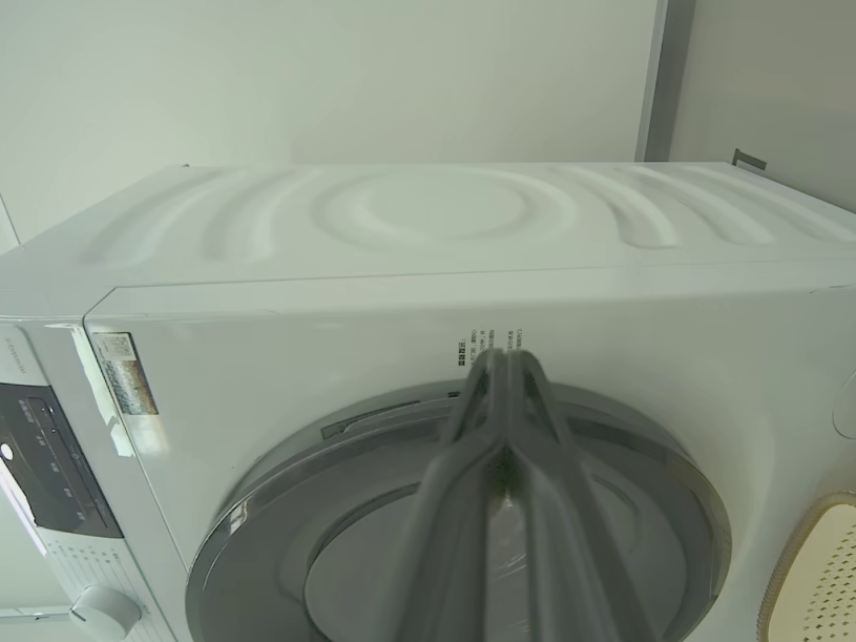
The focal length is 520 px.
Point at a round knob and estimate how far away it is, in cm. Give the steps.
Position in the image: (107, 614)
Edges: (81, 595), (129, 631)
Size in the image = sqrt((129 - 81)^2 + (631 - 595)^2) = 60 px
Physical size: about 4.6 cm
Distance from the camera = focal length * physical size / size in the image = 520 * 4.6 / 60 = 39.9 cm
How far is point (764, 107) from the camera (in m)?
0.71
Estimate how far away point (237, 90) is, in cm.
76.0
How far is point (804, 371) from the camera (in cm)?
37.8
